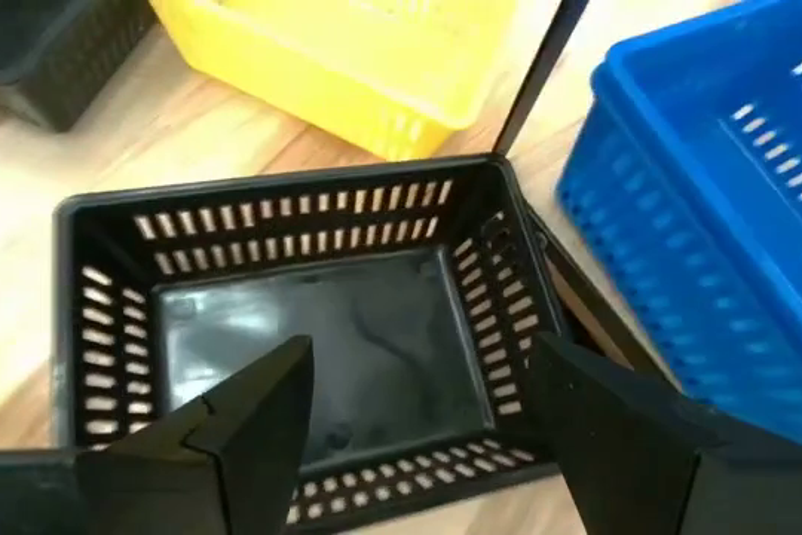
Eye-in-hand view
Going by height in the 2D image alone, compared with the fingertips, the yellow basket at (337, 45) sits higher.
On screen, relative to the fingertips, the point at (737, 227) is higher.
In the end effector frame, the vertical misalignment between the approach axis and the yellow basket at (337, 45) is 8 centimetres up.
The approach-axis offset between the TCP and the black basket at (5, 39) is 15 centimetres.
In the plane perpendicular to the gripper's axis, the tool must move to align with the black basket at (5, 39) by 19 centimetres left and 8 centimetres up.
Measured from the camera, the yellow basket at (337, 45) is 26 centimetres away.
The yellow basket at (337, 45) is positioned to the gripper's left.
